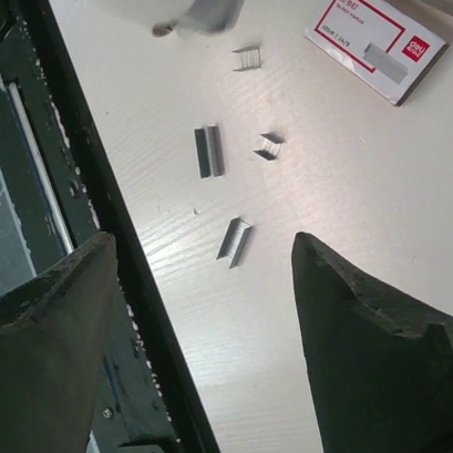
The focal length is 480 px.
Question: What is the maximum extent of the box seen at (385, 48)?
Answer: 6.6 cm

